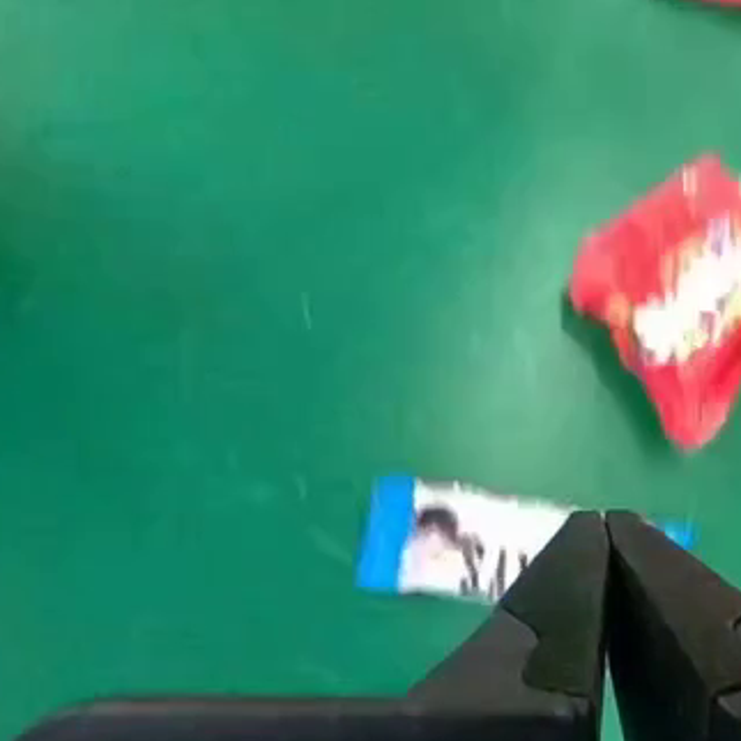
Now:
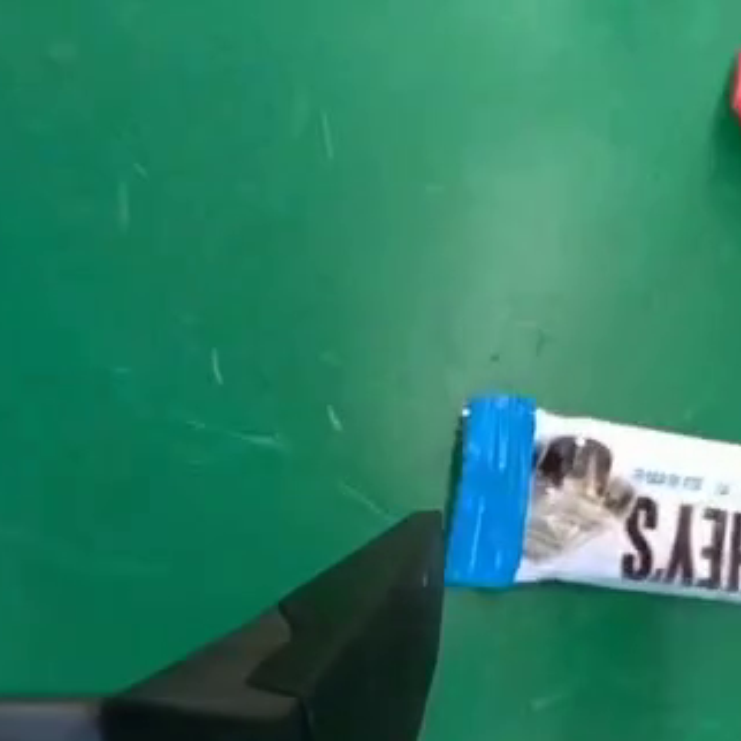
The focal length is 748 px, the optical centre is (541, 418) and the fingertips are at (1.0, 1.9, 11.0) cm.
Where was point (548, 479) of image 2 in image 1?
[422, 531]
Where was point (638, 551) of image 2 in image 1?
[471, 577]
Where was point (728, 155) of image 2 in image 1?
[566, 324]
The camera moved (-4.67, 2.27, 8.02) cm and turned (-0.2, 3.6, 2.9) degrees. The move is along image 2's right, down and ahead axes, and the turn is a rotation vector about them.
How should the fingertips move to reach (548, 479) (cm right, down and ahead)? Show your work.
In image 1: (422, 531)
Lens distortion: small
With the camera's turn undone = (422, 531) rotated by (0.2, -3.6, -2.9) degrees = (379, 537)
Parallax in x = 379 - 548 = -169 px
Pixels from centre = 379 - 541 = -162 px
Depth = (focal length * move right - pixels from centre * move ahead) / parallax = (748 * (-4.67) - (-162) * 8.02) / (-169) = (-3493.16 - (-1299.24)) / (-169) = -2193.92 / (-169) = 13.0 cm
Right of the camera = (x - centre x) * depth / focal length = (548 - 541) * 13.0 / 748 = 0.1 cm
Down from the camera = (y - centre y) * depth / focal length = (479 - 418) * 13.0 / 748 = 1.1 cm
Offset = (right, down, depth) - fingertips = (0.1, 1.1, 13.0) - (1.0, 1.9, 11.0) = (-0.9, -0.8, 2.0) cm
Between the fingers? no
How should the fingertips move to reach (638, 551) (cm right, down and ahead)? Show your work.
In image 1: (471, 577)
Lens distortion: small
With the camera's turn undone = (471, 577) rotated by (0.2, -3.6, -2.9) degrees = (431, 580)
Parallax in x = 431 - 638 = -207 px
Pixels from centre = 431 - 541 = -110 px
Depth = (focal length * move right - pixels from centre * move ahead) / parallax = (748 * (-4.67) - (-110) * 8.02) / (-207) = (-3493.16 - (-882.2)) / (-207) = -2610.96 / (-207) = 12.6 cm
Right of the camera = (x - centre x) * depth / focal length = (638 - 541) * 12.6 / 748 = 1.6 cm
Down from the camera = (y - centre y) * depth / focal length = (551 - 418) * 12.6 / 748 = 2.2 cm
Offset = (right, down, depth) - fingertips = (1.6, 2.2, 12.6) - (1.0, 1.9, 11.0) = (0.6, 0.3, 1.6) cm
Between the fingers? maybe
